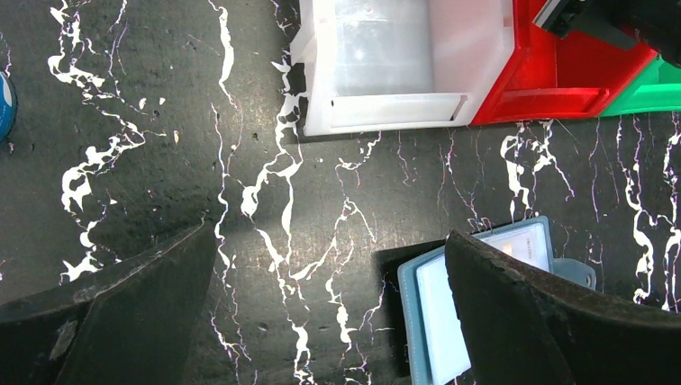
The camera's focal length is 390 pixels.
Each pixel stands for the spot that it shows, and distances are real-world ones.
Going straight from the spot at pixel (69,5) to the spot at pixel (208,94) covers 94 millimeters.
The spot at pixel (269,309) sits 277 millimeters from the camera.
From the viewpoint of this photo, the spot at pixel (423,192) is 307 millimeters away.
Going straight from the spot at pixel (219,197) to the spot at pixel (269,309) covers 87 millimeters.
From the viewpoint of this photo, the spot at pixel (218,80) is 255 millimeters away.
